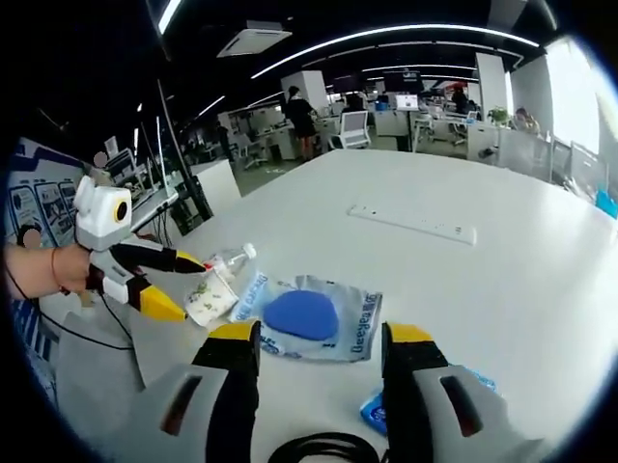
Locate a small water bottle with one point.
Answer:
(228,260)

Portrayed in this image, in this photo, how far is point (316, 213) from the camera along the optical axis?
1.685ft

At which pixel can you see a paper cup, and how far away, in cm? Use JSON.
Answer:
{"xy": [208, 294], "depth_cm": 26.9}

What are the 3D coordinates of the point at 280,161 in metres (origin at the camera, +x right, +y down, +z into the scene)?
(-0.845, -1.635, 4.283)

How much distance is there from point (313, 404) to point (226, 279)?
265 millimetres

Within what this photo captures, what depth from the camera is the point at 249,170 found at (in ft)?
14.130

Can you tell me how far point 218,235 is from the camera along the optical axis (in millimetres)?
527

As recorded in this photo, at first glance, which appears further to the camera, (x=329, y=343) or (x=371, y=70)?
(x=371, y=70)

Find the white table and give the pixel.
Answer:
(521, 270)

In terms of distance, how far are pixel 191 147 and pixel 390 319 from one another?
6091mm

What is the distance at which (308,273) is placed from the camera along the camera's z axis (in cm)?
34.6

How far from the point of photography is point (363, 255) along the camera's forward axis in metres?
0.358

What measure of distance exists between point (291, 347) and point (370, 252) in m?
0.214

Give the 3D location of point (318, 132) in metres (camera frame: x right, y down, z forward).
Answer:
(-0.005, -1.863, 3.381)

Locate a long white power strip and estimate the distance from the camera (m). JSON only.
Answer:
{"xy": [410, 222], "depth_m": 0.406}

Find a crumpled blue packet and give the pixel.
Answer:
[371, 413]

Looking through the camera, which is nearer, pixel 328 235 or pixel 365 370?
pixel 365 370

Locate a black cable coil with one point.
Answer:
[309, 446]

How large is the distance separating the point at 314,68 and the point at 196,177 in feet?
18.730

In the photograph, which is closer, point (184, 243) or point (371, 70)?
point (184, 243)

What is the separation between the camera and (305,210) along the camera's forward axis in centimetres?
53.6

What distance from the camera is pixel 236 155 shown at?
4.395 meters

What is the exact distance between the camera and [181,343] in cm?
25.1
